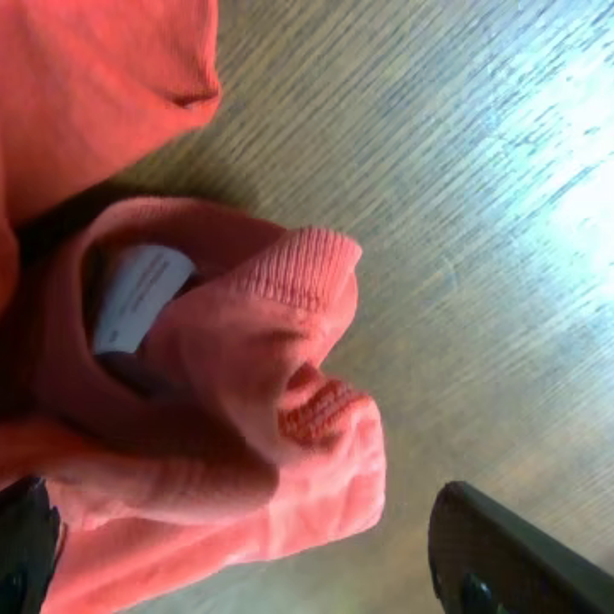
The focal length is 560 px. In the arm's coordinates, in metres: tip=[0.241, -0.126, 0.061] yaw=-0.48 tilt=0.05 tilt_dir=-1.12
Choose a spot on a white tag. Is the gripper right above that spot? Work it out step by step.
White tag: at (152, 272)
Where the gripper would land: (235, 412)
Offset right in the image ≈ -0.019 m
Offset up in the image ≈ 0.022 m
Image right, in the arm's axes = (cos(yaw), sin(yaw)) = (cos(-0.48), sin(-0.48)) = (0.887, -0.462)
Image up, in the arm's axes = (-sin(yaw), cos(yaw)) = (0.462, 0.887)
Move = offset right * image right + offset up * image up = -0.019 * (0.887, -0.462) + 0.022 * (0.462, 0.887) = (-0.007, 0.028) m
New position = tip + move = (0.241, -0.126) + (-0.007, 0.028) = (0.234, -0.098) m
Distance to move = sqrt((-0.007)^2 + 0.028^2) = 0.029 m
Lined up (within 0.02 m)? 0.029 >= 0.02, so no
